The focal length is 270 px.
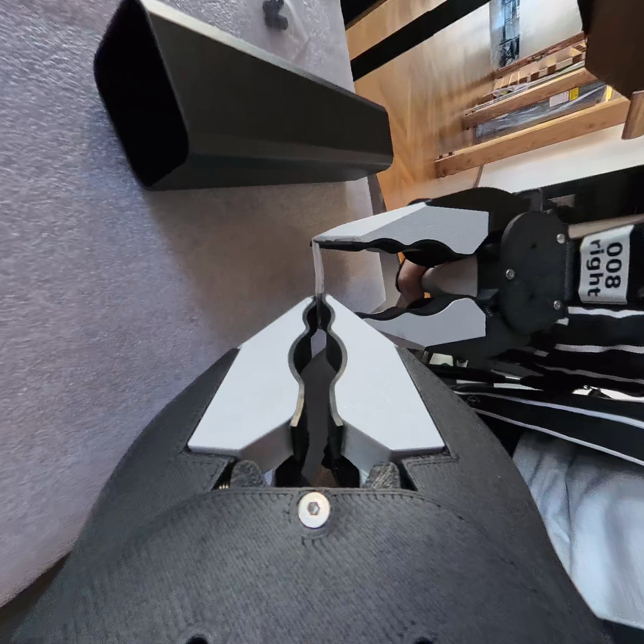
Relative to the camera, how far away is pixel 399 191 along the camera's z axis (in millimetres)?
2253

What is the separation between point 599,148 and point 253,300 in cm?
744.3

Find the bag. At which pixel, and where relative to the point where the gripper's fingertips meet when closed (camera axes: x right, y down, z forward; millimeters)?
[318, 275], offset (-1, -10, -8)

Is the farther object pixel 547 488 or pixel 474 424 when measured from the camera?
pixel 547 488

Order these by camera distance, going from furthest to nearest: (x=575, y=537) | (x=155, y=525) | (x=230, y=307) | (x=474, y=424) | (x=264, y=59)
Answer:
(x=575, y=537) > (x=230, y=307) > (x=264, y=59) > (x=474, y=424) > (x=155, y=525)

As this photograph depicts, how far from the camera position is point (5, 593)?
83 millimetres

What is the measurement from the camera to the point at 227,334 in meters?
0.144

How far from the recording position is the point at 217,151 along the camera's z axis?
0.092 meters

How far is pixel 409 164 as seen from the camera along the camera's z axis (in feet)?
7.950

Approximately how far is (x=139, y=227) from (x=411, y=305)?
154 millimetres

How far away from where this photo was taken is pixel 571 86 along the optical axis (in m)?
3.765

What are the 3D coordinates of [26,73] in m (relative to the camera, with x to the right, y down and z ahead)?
(-0.093, -0.079, 0.086)

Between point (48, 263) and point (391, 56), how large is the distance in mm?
1740

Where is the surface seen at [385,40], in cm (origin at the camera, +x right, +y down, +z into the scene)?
(29.0, -127.6, 122.6)

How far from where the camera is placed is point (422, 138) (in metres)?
2.746

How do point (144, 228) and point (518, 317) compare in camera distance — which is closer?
point (144, 228)

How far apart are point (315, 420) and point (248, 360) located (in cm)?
13.6

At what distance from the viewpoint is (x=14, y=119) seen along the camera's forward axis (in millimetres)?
83
